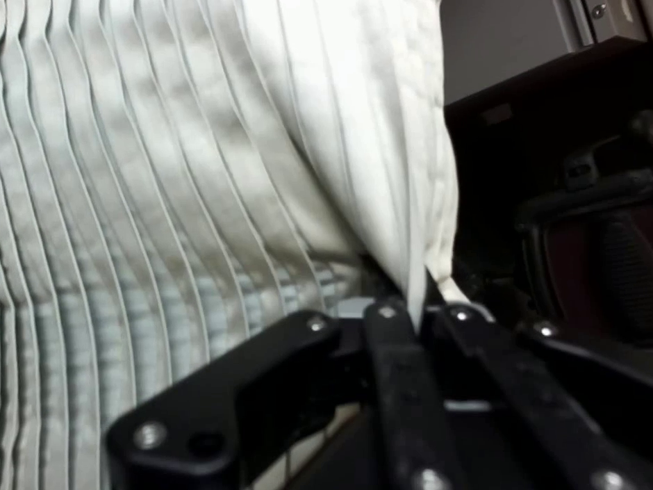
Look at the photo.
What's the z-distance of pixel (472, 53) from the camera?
Somewhere near 40.7 in.

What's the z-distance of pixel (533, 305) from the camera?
Somewhere near 51.5 in.

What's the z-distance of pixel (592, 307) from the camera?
Somewhere near 45.7 in.

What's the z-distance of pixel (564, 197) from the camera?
Somewhere near 46.1 in.

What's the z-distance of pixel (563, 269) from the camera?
Somewhere near 46.6 in.

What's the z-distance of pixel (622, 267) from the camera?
Somewhere near 43.2 in.

